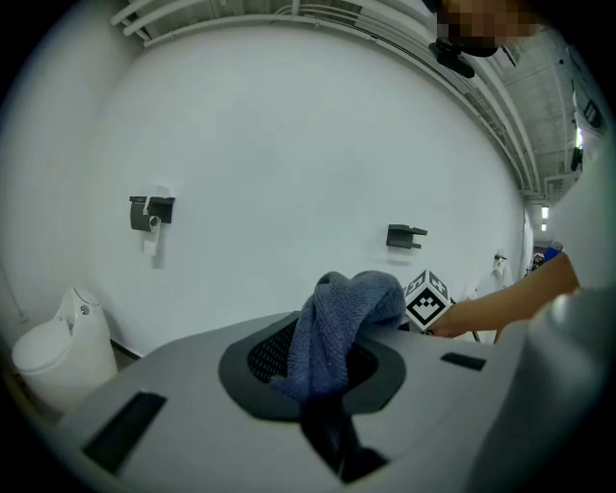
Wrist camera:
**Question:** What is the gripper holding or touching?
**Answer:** A blue cloth

**Question:** In terms of distance to the camera, which is greater: the spot at (370, 236) or the dark blue cloth near (337, 323)? Answer in a sentence.
**Answer:** The spot at (370, 236), it's more distant.

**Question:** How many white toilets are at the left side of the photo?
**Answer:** There is one white toilet.

**Question:** Which has the larger depth value, the spot at (303, 168) or the spot at (378, 241)? Answer in a sentence.
**Answer:** That's the spot at (378, 241).

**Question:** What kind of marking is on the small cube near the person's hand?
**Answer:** Black and white square code patterns

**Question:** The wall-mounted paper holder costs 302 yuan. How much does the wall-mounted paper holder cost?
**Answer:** 302 yuan

